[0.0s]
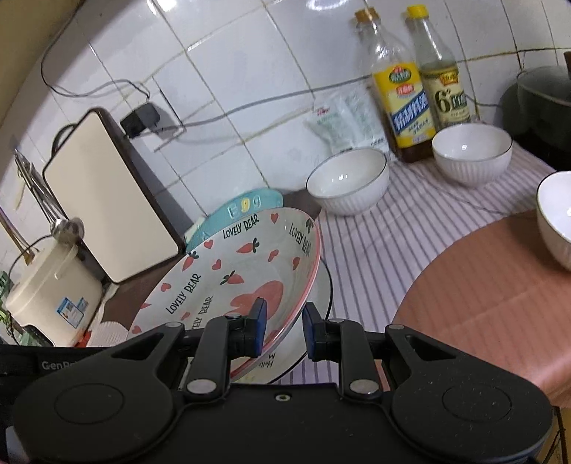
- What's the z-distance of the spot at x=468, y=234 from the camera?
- 10.4 inches
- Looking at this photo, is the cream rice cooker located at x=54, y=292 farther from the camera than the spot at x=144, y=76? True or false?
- true
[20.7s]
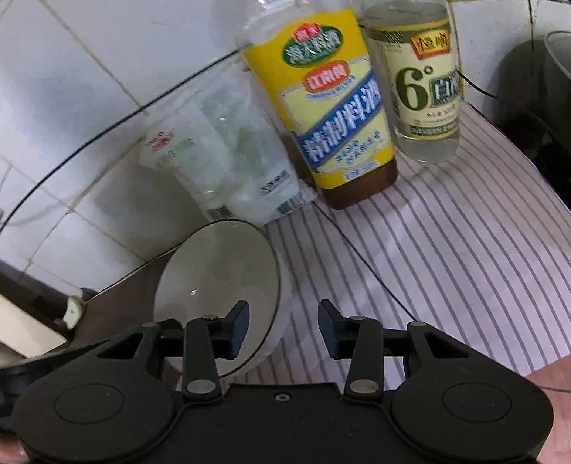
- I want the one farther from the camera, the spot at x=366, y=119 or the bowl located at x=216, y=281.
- the bowl located at x=216, y=281
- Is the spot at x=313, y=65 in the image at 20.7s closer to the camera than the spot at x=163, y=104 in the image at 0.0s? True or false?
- true
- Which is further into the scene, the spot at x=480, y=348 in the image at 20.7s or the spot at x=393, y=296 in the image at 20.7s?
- the spot at x=393, y=296 in the image at 20.7s
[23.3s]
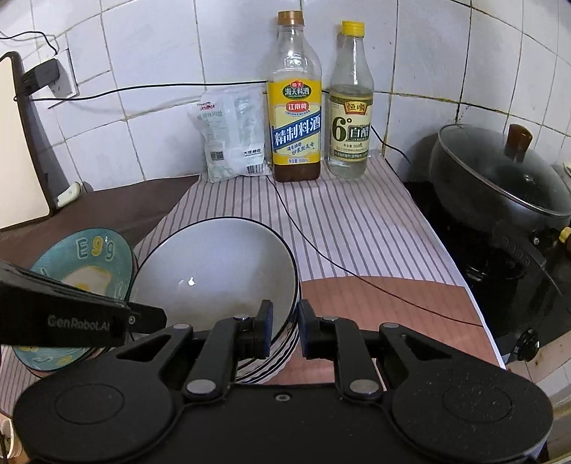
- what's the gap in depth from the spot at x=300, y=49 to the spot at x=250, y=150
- 3.9 inches
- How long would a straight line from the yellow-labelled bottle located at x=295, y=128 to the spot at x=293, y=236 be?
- 6.1 inches
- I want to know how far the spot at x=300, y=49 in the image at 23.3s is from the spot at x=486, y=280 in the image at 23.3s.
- 16.9 inches
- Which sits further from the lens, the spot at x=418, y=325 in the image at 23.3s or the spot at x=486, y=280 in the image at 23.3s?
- the spot at x=486, y=280 in the image at 23.3s
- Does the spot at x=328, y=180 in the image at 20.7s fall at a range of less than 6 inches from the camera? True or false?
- false
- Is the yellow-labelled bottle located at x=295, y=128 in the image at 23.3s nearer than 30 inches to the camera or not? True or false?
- true
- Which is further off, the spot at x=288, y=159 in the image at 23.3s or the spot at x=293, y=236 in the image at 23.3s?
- the spot at x=288, y=159 in the image at 23.3s
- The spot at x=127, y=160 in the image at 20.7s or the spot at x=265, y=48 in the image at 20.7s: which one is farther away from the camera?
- the spot at x=127, y=160 in the image at 20.7s
